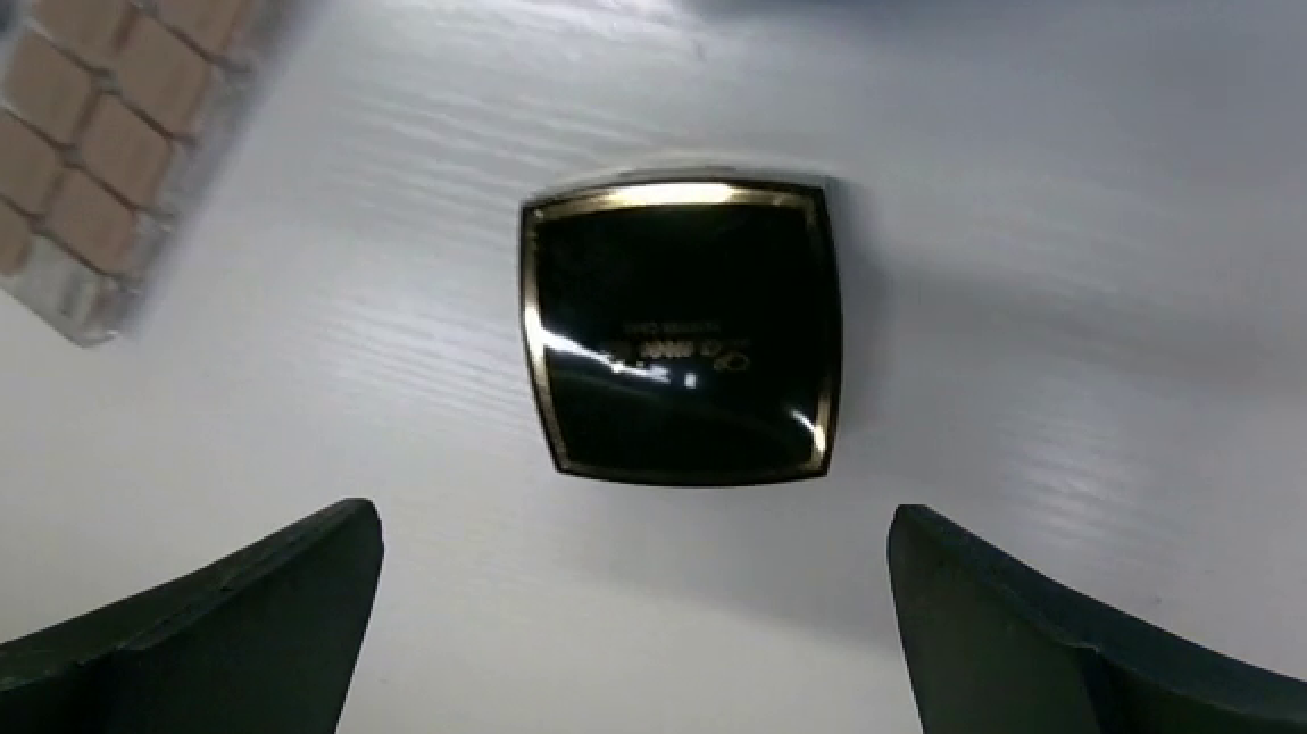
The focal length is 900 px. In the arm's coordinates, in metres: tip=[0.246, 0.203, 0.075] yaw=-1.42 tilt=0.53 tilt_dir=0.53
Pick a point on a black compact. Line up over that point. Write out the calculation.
Black compact: pixel (683, 305)
Spot straight below the gripper: (683, 424)
Gap right in the image ≈ 0.000 m
Gap up in the image ≈ 0.025 m
Image right, in the arm's axes = (cos(yaw), sin(yaw)) = (cos(-1.42), sin(-1.42)) = (0.150, -0.989)
Image up, in the arm's axes = (-sin(yaw), cos(yaw)) = (0.989, 0.150)
Move = gap right · image right + gap up · image up = 0.000 · (0.150, -0.989) + 0.025 · (0.989, 0.150) = (0.025, 0.004) m
Goal = tip + move = (0.246, 0.203) + (0.025, 0.004) = (0.271, 0.207) m
Distance to move = √(0.025² + 0.004²) = 0.025 m
Lined up before moving (within 0.02 m)? 0.025 ≥ 0.02, so no
